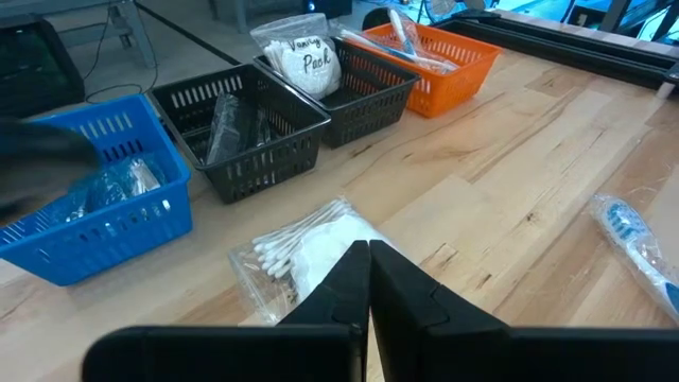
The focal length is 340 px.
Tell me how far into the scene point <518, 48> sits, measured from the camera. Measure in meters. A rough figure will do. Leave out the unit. 0.53
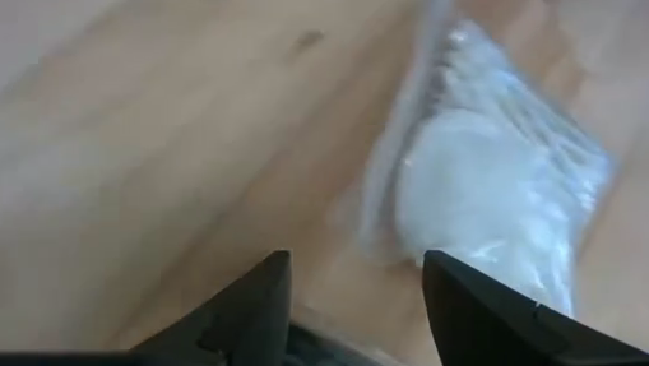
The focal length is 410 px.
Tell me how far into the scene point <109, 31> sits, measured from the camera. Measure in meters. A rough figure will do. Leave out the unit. 0.10
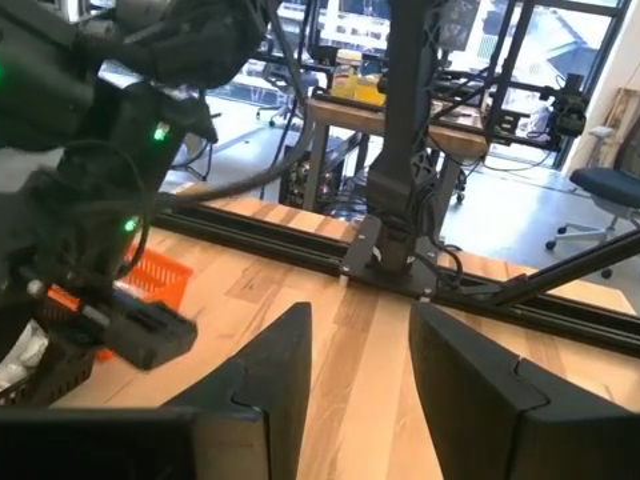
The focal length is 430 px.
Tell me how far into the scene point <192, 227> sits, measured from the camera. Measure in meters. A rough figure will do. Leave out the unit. 0.63
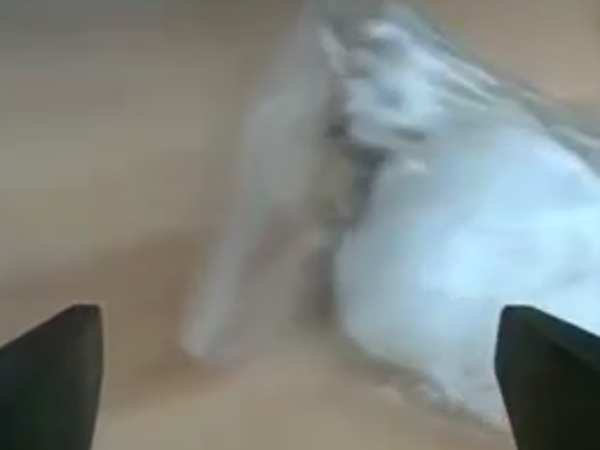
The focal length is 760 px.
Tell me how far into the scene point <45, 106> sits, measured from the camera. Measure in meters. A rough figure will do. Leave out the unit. 0.13
